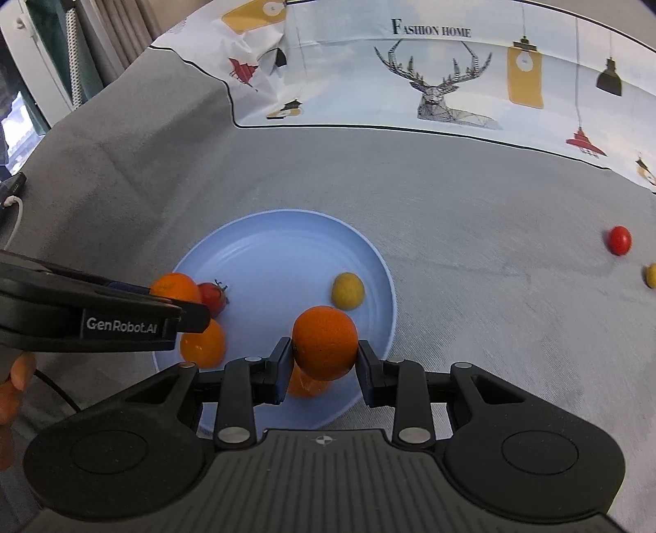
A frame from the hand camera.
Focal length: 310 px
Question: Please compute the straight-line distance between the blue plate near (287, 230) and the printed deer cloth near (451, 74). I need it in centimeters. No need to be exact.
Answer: Best guess: 38cm.

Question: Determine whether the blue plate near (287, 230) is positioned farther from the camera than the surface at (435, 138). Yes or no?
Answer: no

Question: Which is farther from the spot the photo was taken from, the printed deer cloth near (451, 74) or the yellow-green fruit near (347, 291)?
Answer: The printed deer cloth is further away.

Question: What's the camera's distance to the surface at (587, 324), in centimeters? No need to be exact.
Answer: It's 19cm away.

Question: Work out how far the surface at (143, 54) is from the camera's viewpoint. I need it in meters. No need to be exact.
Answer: Close to 0.30m.

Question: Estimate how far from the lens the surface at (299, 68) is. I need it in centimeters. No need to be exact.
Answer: Close to 46cm.

